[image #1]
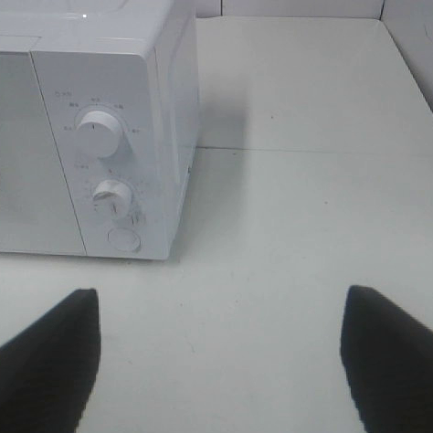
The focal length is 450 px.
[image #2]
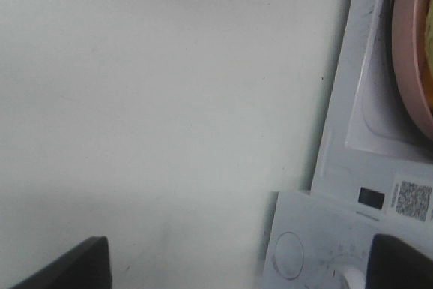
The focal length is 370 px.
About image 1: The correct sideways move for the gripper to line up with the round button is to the left.
